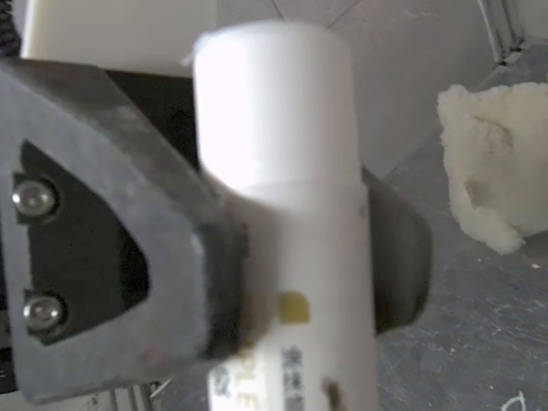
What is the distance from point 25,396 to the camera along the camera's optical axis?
0.109 meters

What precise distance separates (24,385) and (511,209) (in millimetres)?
446

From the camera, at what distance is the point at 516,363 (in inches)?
16.72

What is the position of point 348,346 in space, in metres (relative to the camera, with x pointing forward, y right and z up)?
(0.064, 0.010, -0.017)

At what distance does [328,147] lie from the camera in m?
0.065

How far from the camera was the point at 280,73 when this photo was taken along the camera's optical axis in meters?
0.065

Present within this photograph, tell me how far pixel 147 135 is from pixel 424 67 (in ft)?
2.487

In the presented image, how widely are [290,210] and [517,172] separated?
1.483 feet

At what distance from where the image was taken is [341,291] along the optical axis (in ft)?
0.211

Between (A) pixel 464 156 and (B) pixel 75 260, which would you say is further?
(A) pixel 464 156

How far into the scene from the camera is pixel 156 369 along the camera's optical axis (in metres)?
0.069

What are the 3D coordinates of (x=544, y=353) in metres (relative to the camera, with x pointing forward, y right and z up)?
(0.416, 0.232, -0.119)

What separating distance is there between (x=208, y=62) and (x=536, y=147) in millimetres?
463

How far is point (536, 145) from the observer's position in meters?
0.461

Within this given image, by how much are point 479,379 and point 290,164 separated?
0.437 metres

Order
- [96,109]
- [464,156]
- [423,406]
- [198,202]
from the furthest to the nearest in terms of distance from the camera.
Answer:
[464,156] > [423,406] > [96,109] > [198,202]

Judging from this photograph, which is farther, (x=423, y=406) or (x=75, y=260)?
(x=423, y=406)

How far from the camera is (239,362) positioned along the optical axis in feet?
0.212

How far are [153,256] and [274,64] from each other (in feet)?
0.088

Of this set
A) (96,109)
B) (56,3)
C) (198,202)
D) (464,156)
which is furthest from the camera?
(464,156)

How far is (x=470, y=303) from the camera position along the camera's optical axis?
49.3cm

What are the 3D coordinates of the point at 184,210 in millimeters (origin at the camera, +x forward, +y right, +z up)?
(60, -10, -1)

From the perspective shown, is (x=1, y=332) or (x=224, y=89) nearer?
(x=224, y=89)
